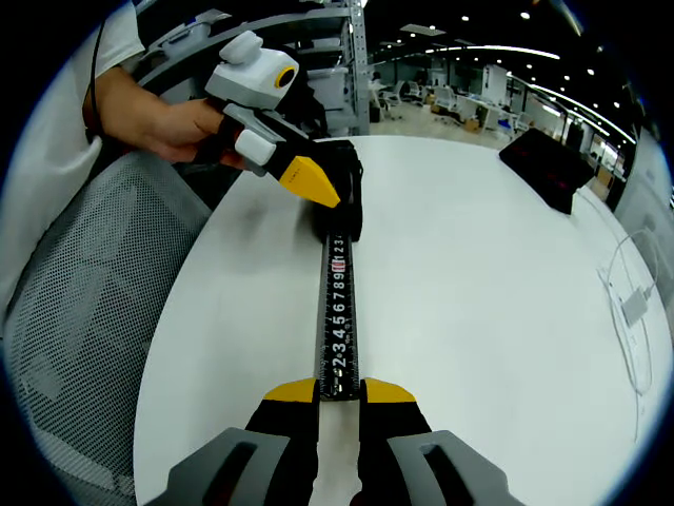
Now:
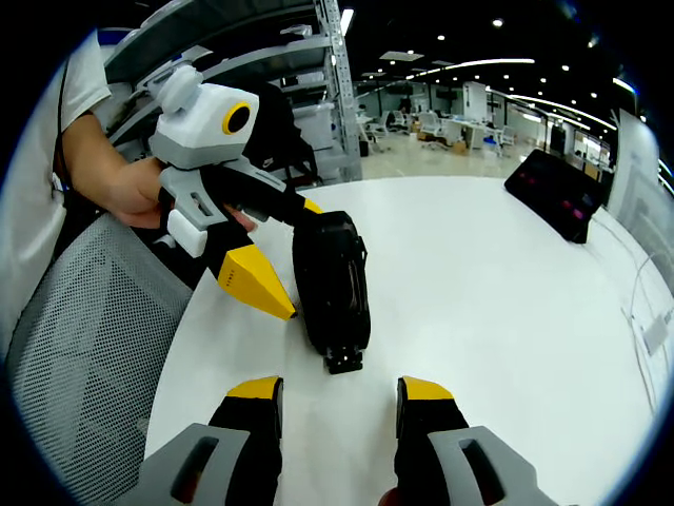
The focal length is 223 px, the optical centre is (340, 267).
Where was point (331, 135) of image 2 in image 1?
[343, 98]
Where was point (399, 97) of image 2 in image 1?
[416, 69]
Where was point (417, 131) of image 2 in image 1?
[431, 103]
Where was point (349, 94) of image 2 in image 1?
[363, 61]
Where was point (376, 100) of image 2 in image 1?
[392, 69]
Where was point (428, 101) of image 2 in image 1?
[445, 77]
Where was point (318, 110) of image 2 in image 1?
[332, 73]
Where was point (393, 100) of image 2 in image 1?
[409, 71]
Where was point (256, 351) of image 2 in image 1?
[267, 248]
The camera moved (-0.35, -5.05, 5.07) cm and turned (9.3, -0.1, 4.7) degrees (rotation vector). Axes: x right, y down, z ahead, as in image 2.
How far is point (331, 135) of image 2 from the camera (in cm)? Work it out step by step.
Same point in image 1: (343, 98)
Lens distortion: too large to triangulate
Estimated depth ~ 103.0 cm
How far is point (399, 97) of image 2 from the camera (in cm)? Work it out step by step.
Same point in image 1: (416, 69)
Lens distortion: too large to triangulate
Estimated depth ~ 427.8 cm
